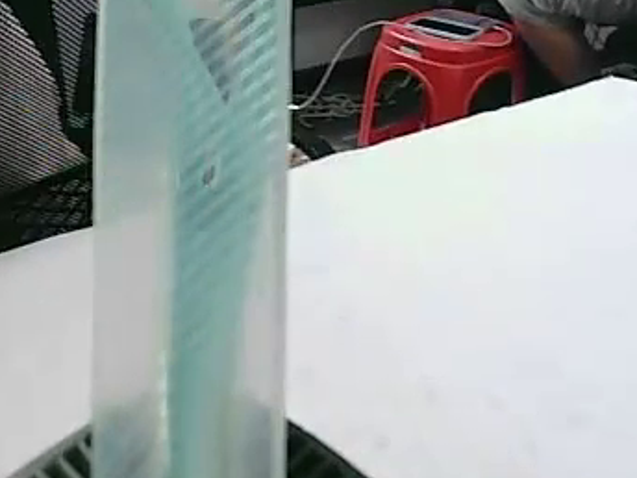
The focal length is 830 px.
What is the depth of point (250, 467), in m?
0.130
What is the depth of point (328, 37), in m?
2.136
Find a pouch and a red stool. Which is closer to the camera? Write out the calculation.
Pouch: at (193, 280), depth ≈ 13.4 cm
Red stool: at (441, 47), depth ≈ 170.9 cm
Comparison: 13.4 < 170.9
Closer: pouch
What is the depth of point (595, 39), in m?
1.598
